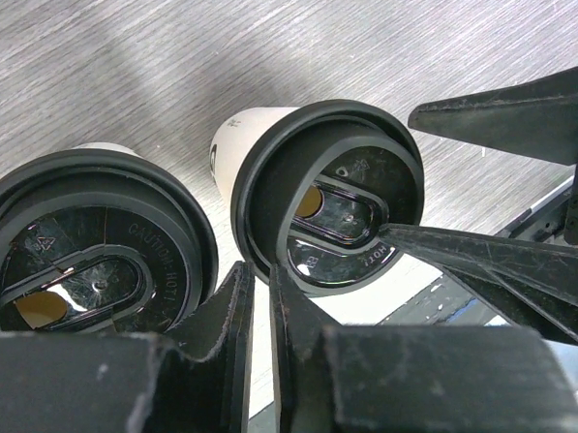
From the fingertips, how far forward (along the gripper axis) is the cup located at (312, 177)?

1.6 cm or so.

Sideways distance, fingertips to the cup located at (312, 177)?

About 1.9 cm to the right.

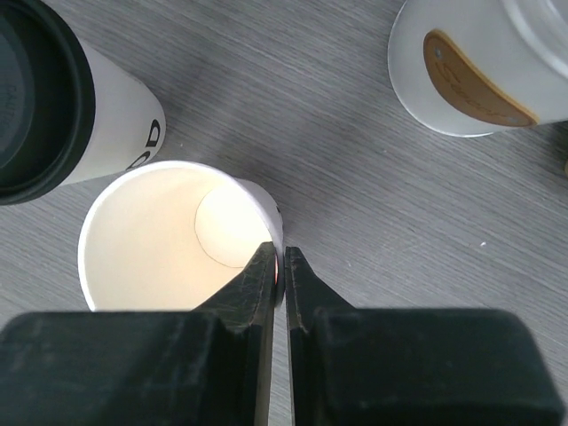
From the fingertips, how far forward (along the gripper axis) is the cup located at (174, 228)?

4.0 cm or so.

Sideways distance, fingertips to the cup located at (174, 228)?

About 6.2 cm to the left.

